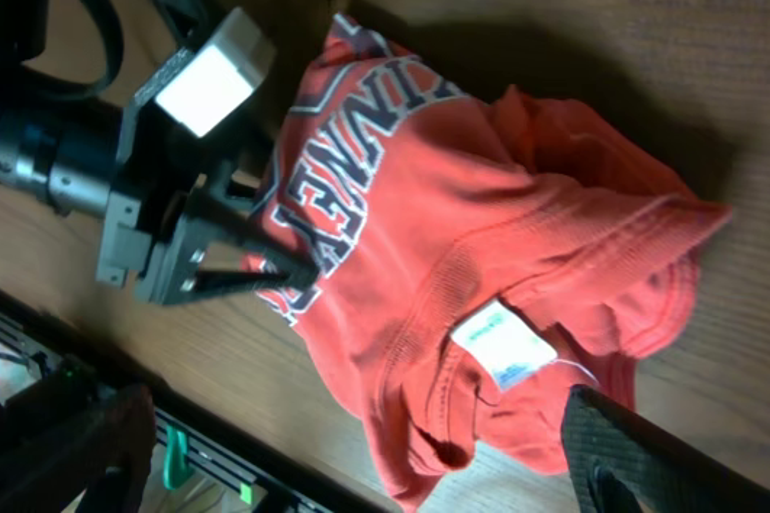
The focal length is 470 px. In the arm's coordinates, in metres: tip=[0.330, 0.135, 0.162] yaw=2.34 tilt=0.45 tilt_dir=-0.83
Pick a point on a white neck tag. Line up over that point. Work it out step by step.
White neck tag: pixel (495, 336)
Where the gripper would land: (481, 237)
Error right in the image ~ 0.011 m
Error up in the image ~ -0.043 m
Image right, in the arm's axes = (cos(yaw), sin(yaw)) = (cos(2.34), sin(2.34)) = (-0.696, 0.718)
Image up, in the arm's axes = (-sin(yaw), cos(yaw)) = (-0.718, -0.696)
Move = error right * image right + error up * image up = 0.011 * (-0.696, 0.718) + (-0.043) * (-0.718, -0.696) = (0.023, 0.038) m
Goal = tip + move = (0.330, 0.135) + (0.023, 0.038) = (0.353, 0.173) m
Distance to move = sqrt(0.023**2 + 0.038**2) = 0.044 m
Lined up to begin with (within 0.02 m)? 0.044 >= 0.02, so no
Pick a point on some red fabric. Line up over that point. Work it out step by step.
Red fabric: pixel (524, 210)
Where the gripper would land: (481, 237)
Error right in the image ~ 0.014 m
Error up in the image ~ 0.013 m
Image right, in the arm's axes = (cos(yaw), sin(yaw)) = (cos(2.34), sin(2.34)) = (-0.696, 0.718)
Image up, in the arm's axes = (-sin(yaw), cos(yaw)) = (-0.718, -0.696)
Move = error right * image right + error up * image up = 0.014 * (-0.696, 0.718) + 0.013 * (-0.718, -0.696) = (-0.019, 0.001) m
Goal = tip + move = (0.330, 0.135) + (-0.019, 0.001) = (0.311, 0.136) m
Distance to move = sqrt((-0.019)**2 + 0.001**2) = 0.019 m
Lined up to begin with (within 0.02 m)? 0.019 < 0.02, so yes
